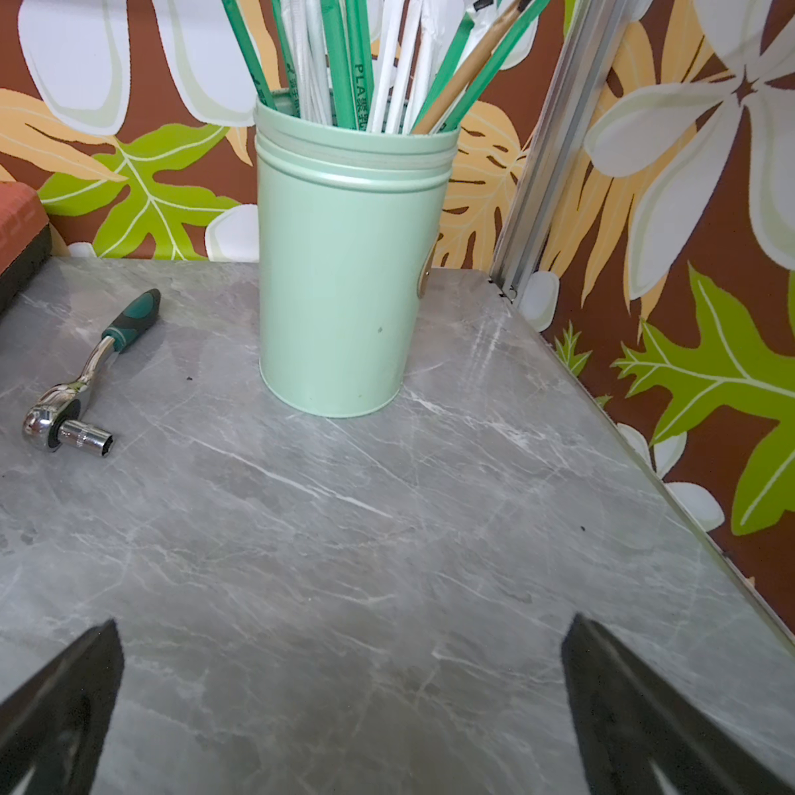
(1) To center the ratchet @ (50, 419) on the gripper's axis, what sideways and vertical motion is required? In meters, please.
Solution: 0.152 m left / 0.028 m down
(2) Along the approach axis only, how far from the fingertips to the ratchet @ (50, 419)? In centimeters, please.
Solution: 14.3 cm
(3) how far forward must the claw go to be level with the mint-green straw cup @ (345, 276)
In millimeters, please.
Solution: 171 mm
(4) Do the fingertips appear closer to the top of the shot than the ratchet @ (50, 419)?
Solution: no
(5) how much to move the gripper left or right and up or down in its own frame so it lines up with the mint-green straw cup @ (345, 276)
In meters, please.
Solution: 0.005 m right / 0.036 m up
